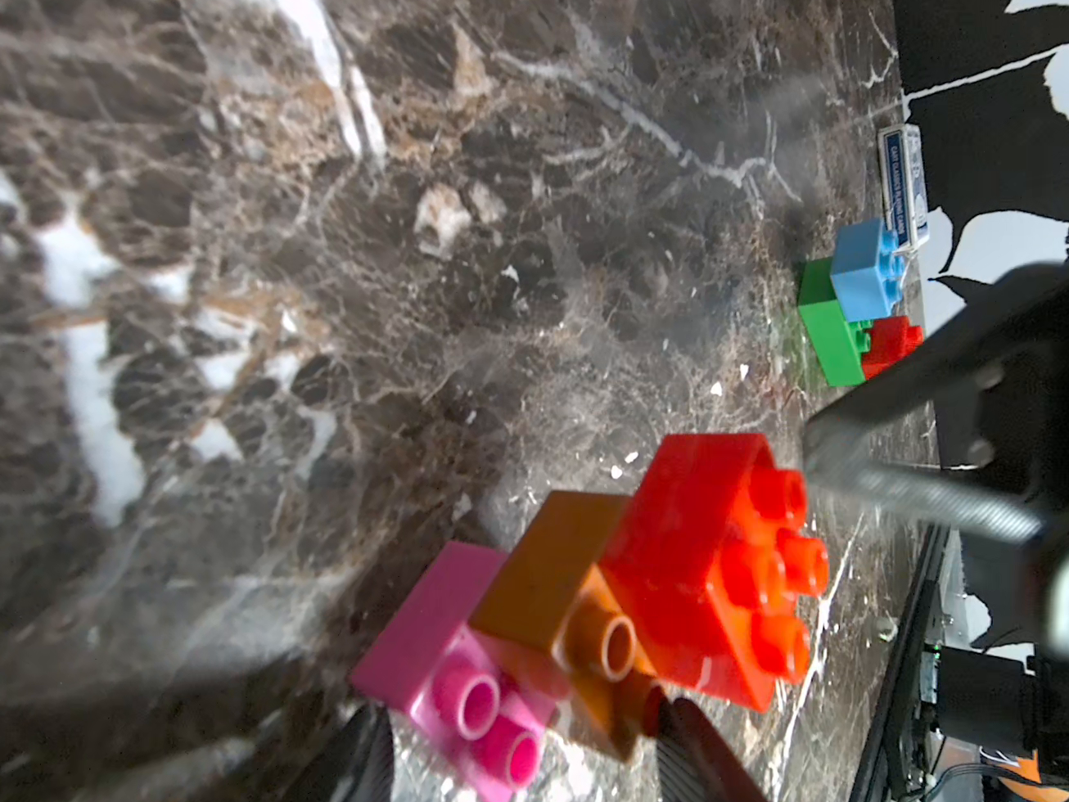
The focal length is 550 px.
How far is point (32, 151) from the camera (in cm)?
7.2
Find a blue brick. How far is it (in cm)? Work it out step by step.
Pixel: (869, 268)
Edge pixels: (856, 224), (880, 318)
Size in pixels = sqrt((880 - 856)**2 + (318 - 224)**2) = 97 px
True size ~ 4.5 cm
Depth = focal length * true size / size in pixels = 550 * 4.5 / 97 = 25.5 cm
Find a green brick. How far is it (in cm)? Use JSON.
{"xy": [842, 342], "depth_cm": 29.6}
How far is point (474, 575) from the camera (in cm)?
10.4
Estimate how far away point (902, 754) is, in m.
0.378
